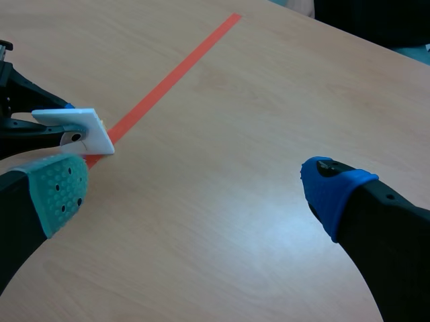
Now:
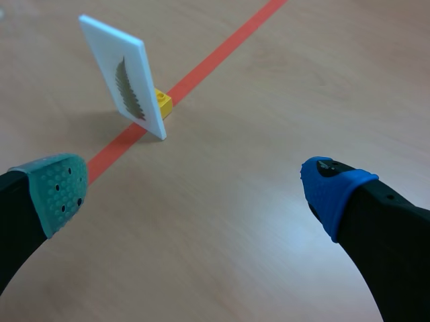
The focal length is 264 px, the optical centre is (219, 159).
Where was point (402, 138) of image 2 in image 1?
[312, 137]
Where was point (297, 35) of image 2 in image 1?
[235, 60]
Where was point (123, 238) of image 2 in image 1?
[106, 225]
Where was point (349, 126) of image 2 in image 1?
[275, 130]
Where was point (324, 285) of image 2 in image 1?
[261, 243]
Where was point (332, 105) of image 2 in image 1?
[262, 115]
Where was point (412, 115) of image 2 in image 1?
[319, 120]
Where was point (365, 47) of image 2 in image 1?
[286, 70]
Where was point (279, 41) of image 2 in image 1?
[221, 65]
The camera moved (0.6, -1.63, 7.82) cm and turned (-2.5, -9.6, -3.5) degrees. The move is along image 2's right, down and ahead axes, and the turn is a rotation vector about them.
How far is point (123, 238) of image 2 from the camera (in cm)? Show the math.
Same point in image 1: (106, 225)
Lens distortion: small
Without the rotation = (106, 225) rotated by (2.5, 9.6, 3.5) degrees = (153, 204)
Disparity in y = 204 - 238 = -34 px
Pixels from centre = 204 - 159 = 45 px
Depth = (focal length * move down - pixels from centre * move ahead) / disparity = (264 * (-1.63) - 45 * 7.82) / (-34) = (-430.32 - 351.9) / (-34) = -782.22 / (-34) = 23.0 cm
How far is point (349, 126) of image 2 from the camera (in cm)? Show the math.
Same point in image 1: (275, 130)
Lens distortion: small
Without the rotation = (275, 130) rotated by (2.5, 9.6, 3.5) degrees = (326, 122)
Disparity in x = 326 - 349 = -23 px
Pixels from centre = 326 - 219 = 107 px
Depth = (focal length * move right - pixels from centre * move ahead) / disparity = (264 * 0.6 - 107 * 7.82) / (-23) = (158.4 - 836.74) / (-23) = -678.34 / (-23) = 29.5 cm
